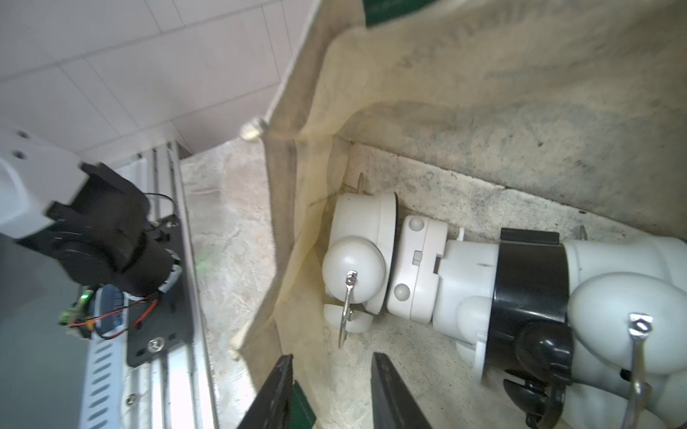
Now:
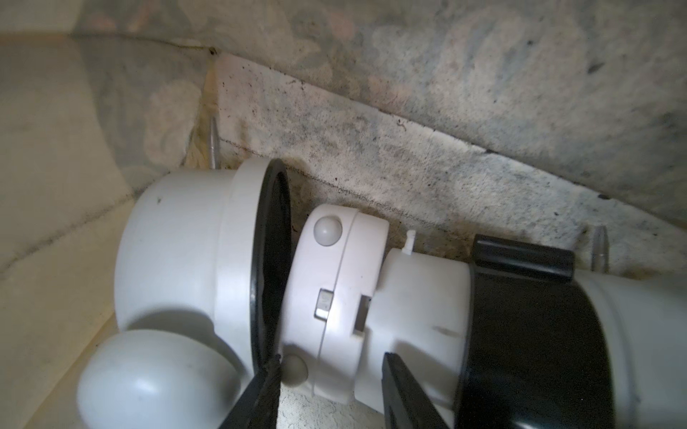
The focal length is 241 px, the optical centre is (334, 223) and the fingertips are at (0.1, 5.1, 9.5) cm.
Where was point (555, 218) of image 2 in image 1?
[556, 227]
